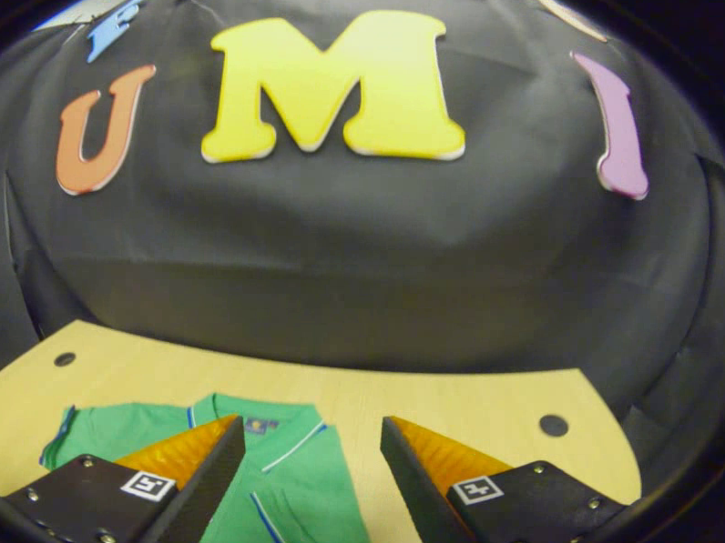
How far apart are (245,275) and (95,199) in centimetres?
36.4

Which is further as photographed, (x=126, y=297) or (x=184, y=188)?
(x=126, y=297)

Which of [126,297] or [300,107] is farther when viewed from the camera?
[126,297]

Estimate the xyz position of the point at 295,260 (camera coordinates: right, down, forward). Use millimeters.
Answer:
(-89, -17, 384)

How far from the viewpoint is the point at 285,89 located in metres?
0.313

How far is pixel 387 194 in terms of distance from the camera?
355 millimetres

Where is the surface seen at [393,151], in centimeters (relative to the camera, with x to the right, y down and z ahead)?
(4.4, -17.1, 33.8)

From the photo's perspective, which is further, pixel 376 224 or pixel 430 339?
pixel 430 339

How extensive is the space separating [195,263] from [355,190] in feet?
0.857

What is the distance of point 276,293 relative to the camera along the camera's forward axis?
15.83 inches

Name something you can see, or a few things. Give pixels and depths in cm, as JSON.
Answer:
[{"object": "small dark collar label", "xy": [260, 426], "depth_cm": 30.1}, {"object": "green polo shirt", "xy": [324, 496], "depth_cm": 20.3}]

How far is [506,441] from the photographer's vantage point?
28.1cm

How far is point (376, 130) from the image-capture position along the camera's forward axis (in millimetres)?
331

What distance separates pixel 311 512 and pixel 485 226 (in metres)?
0.421

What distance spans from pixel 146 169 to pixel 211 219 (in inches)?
6.54

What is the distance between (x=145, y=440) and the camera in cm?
22.6

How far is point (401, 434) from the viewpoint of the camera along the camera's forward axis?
0.119m

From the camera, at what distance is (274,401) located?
0.350 meters
